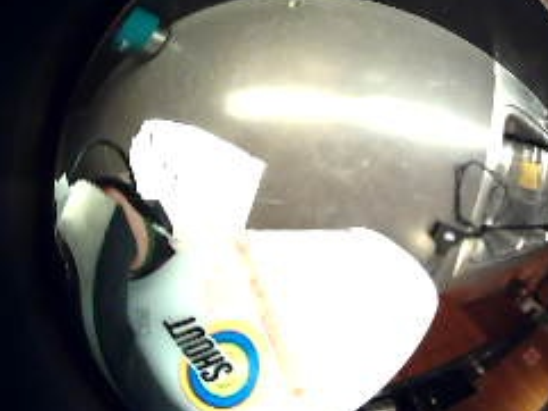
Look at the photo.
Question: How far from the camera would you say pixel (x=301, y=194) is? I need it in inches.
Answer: 11.0 inches

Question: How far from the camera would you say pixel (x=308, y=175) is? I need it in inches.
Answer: 10.5 inches

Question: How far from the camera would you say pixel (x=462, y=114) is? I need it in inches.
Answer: 6.5 inches

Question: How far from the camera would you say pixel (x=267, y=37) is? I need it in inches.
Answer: 8.3 inches

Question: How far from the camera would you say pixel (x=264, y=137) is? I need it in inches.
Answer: 10.3 inches

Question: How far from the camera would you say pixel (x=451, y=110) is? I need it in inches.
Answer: 6.7 inches

